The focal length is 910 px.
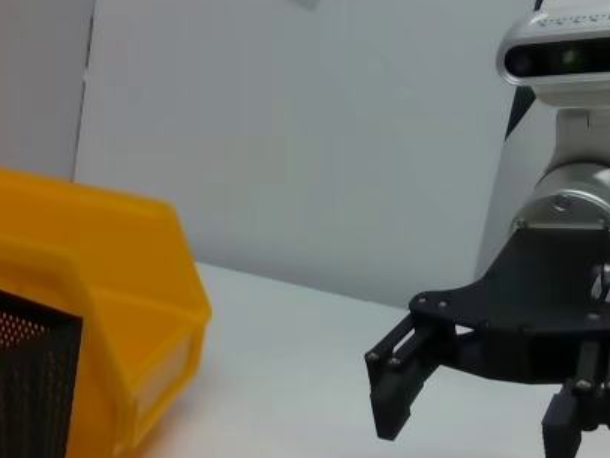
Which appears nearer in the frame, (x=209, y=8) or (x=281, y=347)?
(x=281, y=347)

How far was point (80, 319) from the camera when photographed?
347mm

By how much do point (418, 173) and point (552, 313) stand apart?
0.445 metres

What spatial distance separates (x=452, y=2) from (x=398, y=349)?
0.469m

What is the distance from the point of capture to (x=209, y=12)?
840 mm

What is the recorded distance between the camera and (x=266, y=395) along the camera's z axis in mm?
587

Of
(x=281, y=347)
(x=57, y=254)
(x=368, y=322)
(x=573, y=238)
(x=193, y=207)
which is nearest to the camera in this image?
(x=57, y=254)

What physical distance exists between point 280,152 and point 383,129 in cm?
9.9

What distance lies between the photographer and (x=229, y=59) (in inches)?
33.33

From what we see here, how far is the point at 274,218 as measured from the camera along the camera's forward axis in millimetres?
871

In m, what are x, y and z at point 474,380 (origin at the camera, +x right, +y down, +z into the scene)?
(0.124, 0.111, 0.684)

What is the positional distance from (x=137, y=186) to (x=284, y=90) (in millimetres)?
172

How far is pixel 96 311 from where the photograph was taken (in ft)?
1.301

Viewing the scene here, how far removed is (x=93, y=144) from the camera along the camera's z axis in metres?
0.879

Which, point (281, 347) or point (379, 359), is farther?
point (281, 347)

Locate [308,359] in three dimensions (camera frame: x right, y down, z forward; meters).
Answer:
(0.003, 0.095, 0.663)

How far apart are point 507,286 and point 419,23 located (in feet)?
1.443

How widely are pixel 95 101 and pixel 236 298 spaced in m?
0.251

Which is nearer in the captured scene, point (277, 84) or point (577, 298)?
point (577, 298)

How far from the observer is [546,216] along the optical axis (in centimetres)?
47.2

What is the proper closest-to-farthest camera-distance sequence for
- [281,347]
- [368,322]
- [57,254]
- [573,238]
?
[57,254] < [573,238] < [281,347] < [368,322]

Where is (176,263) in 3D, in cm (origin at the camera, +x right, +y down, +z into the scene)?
(-7.4, 2.0, 52.5)

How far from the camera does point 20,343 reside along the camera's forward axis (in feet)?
1.039
